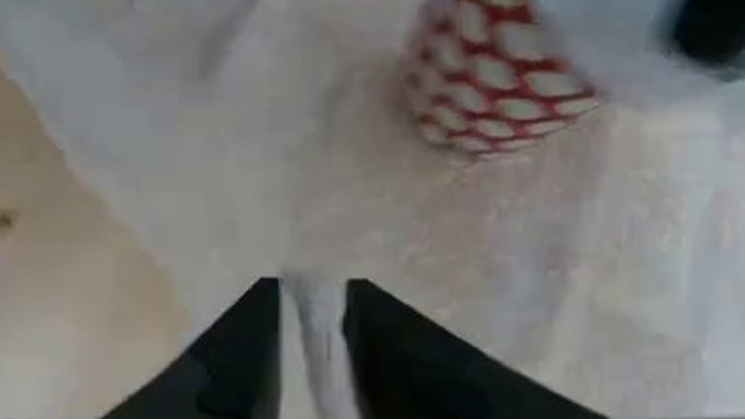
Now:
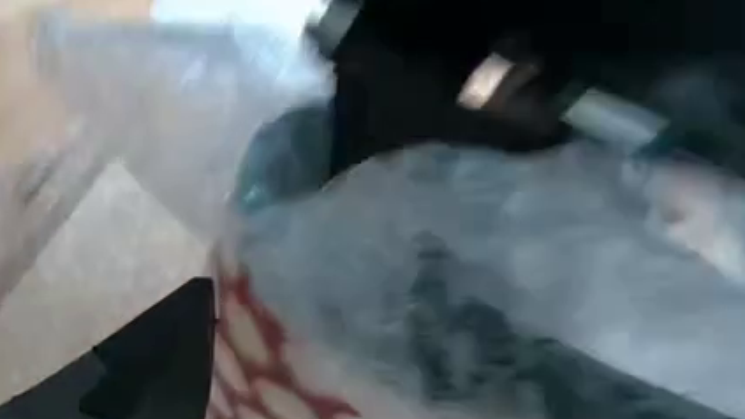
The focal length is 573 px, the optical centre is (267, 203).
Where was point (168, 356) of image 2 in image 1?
on the gripper
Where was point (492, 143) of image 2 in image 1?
out of view
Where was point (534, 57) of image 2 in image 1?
moved
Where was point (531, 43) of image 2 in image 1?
moved
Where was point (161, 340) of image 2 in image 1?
on the gripper
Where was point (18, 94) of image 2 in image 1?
out of view
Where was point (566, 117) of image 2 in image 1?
out of view
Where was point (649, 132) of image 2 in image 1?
out of view
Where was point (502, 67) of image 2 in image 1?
out of view
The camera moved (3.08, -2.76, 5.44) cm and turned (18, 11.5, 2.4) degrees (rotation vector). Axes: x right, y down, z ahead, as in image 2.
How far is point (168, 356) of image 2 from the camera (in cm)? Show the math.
Same point in image 1: it moves with the camera, so can't triangulate
Estimated depth: about 7.2 cm
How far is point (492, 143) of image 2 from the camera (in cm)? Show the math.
Same point in image 1: out of view, so can't triangulate
Estimated depth: about 10.7 cm
